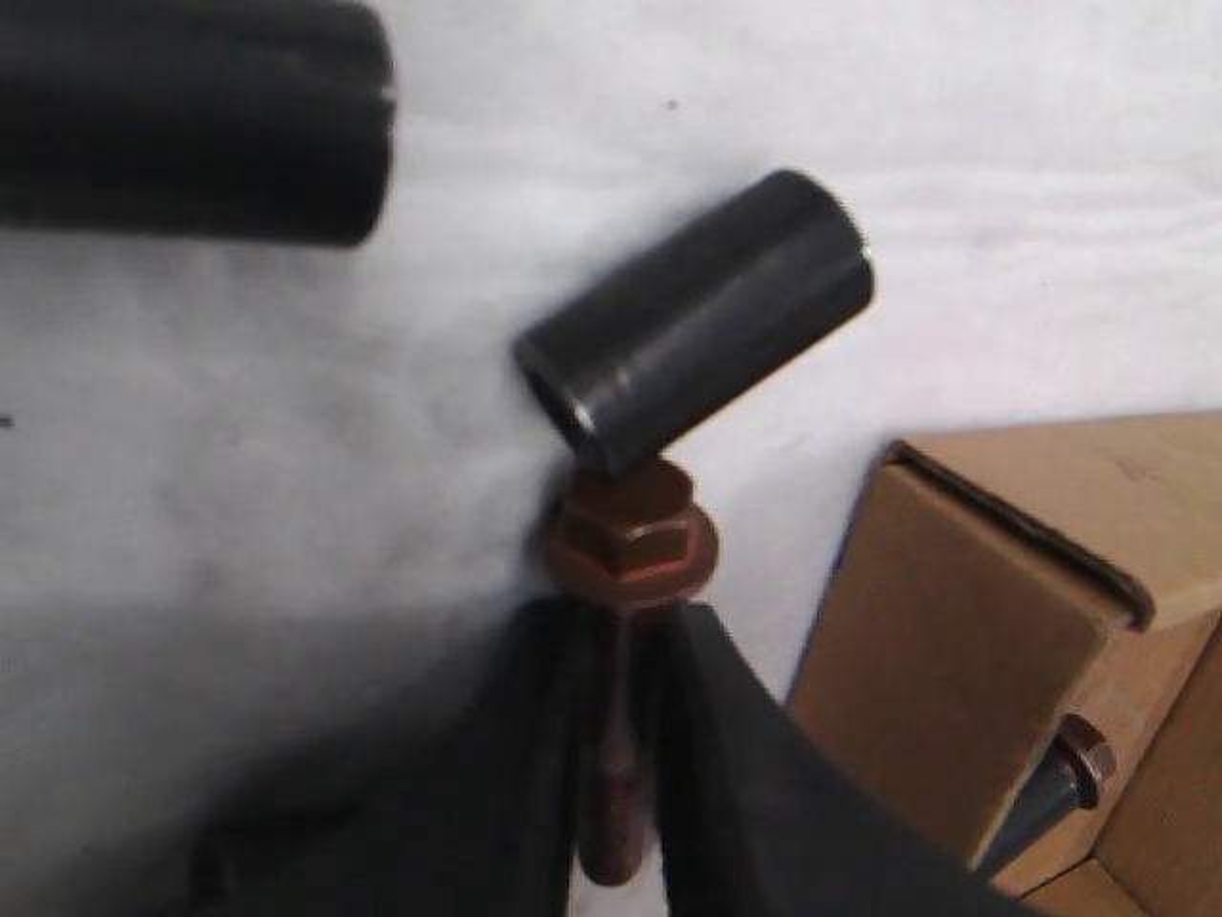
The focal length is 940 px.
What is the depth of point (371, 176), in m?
0.065
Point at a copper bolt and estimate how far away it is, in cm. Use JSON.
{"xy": [629, 541], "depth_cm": 9.6}
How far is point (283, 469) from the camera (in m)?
0.088
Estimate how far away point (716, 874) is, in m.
0.071
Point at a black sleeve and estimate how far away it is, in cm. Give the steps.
Pixel: (697, 316)
Opposite edges: (651, 247), (749, 388)
Span in the image = √((749 − 651)² + (388 − 247)²) = 172 px
True span ≈ 1.7 cm
Distance from the camera = focal length × true span / span in the image = 940 × 1.7 / 172 = 9.3 cm
